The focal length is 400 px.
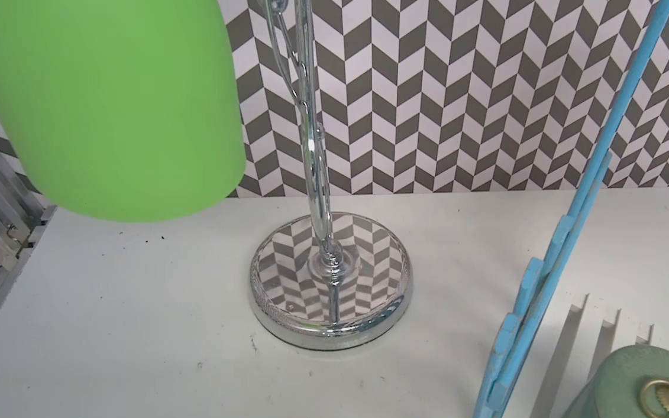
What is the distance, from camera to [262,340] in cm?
33.9

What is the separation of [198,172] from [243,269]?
231 millimetres

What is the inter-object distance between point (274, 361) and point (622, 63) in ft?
1.446

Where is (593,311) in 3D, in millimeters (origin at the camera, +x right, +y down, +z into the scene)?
(247, 89, 329)

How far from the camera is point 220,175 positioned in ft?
0.620

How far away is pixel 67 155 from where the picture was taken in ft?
0.542

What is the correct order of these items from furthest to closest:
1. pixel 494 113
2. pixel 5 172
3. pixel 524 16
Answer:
1. pixel 5 172
2. pixel 494 113
3. pixel 524 16

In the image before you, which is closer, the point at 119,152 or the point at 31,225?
the point at 119,152

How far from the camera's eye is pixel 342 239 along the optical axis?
38.7 cm

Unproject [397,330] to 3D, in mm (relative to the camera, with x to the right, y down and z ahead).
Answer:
(56, 101, 336)

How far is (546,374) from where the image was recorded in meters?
0.292

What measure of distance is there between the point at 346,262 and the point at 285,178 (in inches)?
5.56

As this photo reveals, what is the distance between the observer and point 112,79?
0.155 metres

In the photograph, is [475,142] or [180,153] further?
[475,142]

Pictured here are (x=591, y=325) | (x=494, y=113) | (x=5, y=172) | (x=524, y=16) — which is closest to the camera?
(x=591, y=325)

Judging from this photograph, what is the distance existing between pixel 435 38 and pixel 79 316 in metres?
0.380

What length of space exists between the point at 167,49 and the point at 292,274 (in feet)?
0.751

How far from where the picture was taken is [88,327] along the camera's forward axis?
36.6 centimetres

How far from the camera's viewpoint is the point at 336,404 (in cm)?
29.3

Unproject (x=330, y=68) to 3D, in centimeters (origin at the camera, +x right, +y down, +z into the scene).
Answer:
(0.3, -11.5, 39.7)

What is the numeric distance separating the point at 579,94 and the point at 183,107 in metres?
0.409

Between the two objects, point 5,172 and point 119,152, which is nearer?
point 119,152

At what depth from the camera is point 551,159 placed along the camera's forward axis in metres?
0.459
